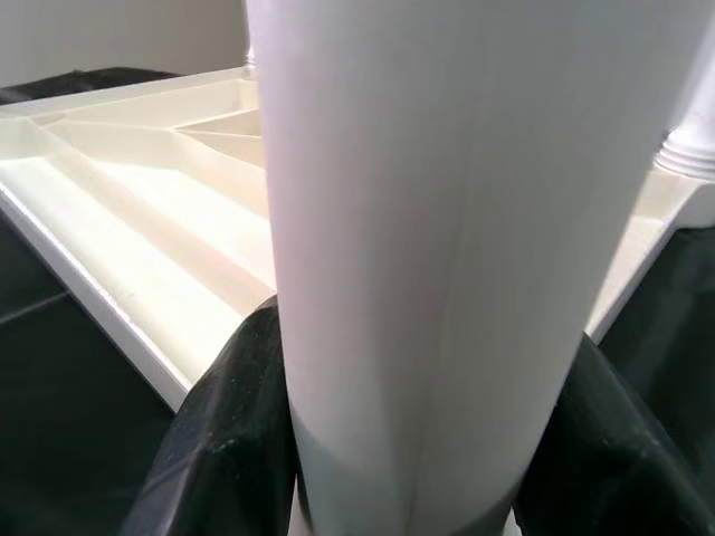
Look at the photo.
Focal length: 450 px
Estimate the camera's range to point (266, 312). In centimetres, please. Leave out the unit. 7.2
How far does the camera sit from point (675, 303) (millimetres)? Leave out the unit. 182
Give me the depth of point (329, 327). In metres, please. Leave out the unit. 0.053
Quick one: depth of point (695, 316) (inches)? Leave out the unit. 7.0
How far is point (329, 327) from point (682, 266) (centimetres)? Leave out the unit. 21.2
